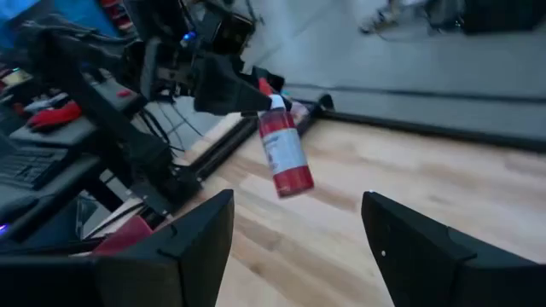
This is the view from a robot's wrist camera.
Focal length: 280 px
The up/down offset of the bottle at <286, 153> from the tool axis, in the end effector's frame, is 1.4 inches down.
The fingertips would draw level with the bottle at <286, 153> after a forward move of 5.8 inches.
